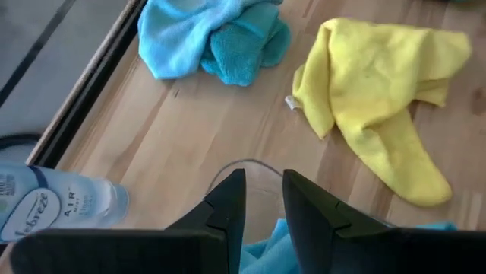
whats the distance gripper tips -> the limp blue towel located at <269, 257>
5.4 inches
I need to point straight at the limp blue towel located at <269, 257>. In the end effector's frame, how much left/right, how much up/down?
0.4 inches to the right, 4.6 inches down
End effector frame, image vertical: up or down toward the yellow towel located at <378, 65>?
Up
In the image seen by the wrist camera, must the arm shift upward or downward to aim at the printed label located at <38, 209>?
Down
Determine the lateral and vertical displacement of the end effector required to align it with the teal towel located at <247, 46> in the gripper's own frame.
0.3 inches to the left, 2.4 inches up
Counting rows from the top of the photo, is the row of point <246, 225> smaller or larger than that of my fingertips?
Larger
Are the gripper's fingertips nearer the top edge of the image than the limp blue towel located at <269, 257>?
Yes
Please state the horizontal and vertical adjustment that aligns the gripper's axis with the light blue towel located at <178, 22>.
3.9 inches to the left, 3.5 inches up
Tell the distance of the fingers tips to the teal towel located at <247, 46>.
8.8 inches
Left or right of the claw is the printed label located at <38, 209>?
Left
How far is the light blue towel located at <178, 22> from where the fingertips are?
11.5 inches
